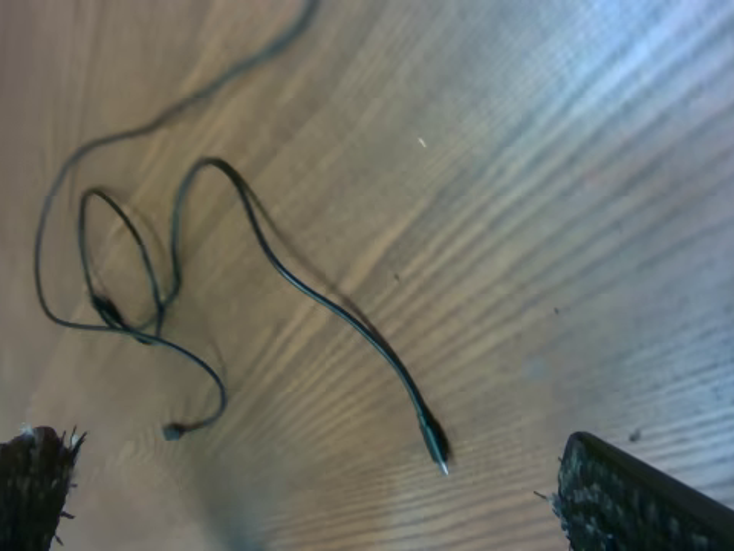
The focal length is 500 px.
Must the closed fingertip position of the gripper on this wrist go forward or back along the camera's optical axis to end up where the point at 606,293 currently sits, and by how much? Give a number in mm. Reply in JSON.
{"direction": "forward", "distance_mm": 118}

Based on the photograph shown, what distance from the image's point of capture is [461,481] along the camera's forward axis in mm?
293

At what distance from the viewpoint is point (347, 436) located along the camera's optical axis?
0.339m

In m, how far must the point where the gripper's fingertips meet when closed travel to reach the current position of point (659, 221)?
0.162

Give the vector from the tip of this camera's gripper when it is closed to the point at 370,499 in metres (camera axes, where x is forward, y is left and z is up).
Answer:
(0.252, -0.011, -0.122)

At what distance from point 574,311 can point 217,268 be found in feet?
0.798

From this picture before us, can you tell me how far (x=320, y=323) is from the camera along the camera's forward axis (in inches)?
12.46

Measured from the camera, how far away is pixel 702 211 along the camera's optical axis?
0.604ft

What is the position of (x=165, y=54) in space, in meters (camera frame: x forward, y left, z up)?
(0.313, 0.132, 0.145)

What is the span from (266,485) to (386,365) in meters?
0.206

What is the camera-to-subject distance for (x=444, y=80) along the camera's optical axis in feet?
0.717

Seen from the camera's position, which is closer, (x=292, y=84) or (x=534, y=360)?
(x=534, y=360)

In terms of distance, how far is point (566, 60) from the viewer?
0.191 meters

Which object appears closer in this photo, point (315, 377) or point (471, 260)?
point (471, 260)

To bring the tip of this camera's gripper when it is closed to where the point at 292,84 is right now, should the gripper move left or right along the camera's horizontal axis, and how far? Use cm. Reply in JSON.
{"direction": "left", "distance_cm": 3.1}

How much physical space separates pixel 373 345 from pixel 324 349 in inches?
1.77

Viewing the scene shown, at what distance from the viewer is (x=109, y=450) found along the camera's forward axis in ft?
2.086

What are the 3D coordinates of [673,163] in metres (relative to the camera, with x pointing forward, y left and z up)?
(0.184, -0.107, 0.040)

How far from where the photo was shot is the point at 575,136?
19.8 centimetres

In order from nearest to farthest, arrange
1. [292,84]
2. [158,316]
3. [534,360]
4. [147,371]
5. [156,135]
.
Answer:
[534,360], [292,84], [156,135], [158,316], [147,371]

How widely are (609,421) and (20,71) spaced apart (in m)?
0.544

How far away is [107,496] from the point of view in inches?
28.10

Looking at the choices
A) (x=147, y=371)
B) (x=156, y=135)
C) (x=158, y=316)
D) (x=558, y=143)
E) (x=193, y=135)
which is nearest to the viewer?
(x=558, y=143)

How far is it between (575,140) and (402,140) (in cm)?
7.6

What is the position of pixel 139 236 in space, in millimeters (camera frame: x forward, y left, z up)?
(400, 191, 33)

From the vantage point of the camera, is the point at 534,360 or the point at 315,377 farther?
the point at 315,377
